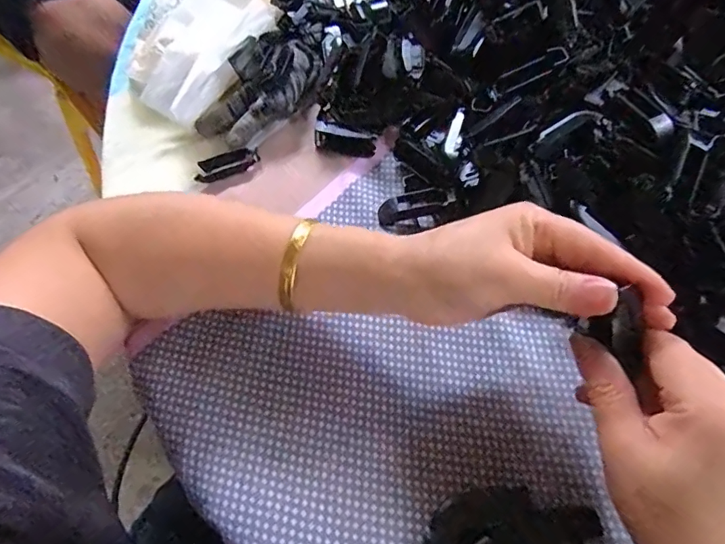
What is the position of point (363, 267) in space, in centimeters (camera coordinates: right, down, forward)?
(0.1, -0.2, 25.0)

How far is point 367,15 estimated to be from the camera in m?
0.396

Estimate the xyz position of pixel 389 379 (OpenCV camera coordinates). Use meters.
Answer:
(0.017, 0.068, 0.298)

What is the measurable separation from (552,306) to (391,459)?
12.9 cm

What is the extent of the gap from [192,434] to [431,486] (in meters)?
0.145

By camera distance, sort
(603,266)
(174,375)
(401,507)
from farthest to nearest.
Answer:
(174,375)
(401,507)
(603,266)

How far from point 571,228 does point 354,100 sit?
0.217 m

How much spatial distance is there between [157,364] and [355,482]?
146 millimetres

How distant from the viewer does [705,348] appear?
0.278 metres

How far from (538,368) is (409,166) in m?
0.175

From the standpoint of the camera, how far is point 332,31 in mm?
402

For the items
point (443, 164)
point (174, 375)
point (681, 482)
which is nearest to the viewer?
point (681, 482)

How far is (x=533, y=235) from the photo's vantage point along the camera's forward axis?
0.233 meters

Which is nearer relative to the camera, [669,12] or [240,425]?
[240,425]

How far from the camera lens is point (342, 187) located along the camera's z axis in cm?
36.1

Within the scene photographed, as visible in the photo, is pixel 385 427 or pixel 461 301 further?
pixel 385 427

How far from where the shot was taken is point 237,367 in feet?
0.995

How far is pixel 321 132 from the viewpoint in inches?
14.65

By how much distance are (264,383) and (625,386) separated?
0.660 ft

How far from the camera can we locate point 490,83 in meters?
0.354

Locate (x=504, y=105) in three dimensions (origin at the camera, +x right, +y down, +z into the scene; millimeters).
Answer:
(103, -120, 343)

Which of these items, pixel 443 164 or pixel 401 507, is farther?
pixel 443 164

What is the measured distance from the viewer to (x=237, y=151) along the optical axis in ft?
1.226
